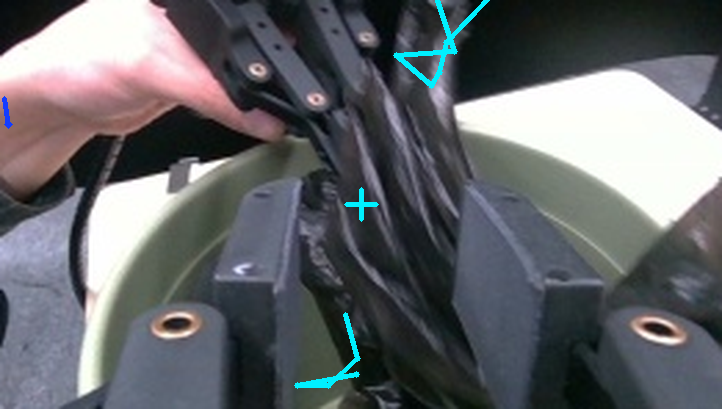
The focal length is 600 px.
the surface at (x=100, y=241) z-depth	523 mm
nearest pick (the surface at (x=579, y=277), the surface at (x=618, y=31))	the surface at (x=579, y=277)
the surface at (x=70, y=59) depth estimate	256 mm
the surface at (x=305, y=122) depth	216 mm
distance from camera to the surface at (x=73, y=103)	266 mm
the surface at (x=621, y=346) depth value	68 mm
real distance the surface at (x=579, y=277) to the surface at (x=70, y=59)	249 mm
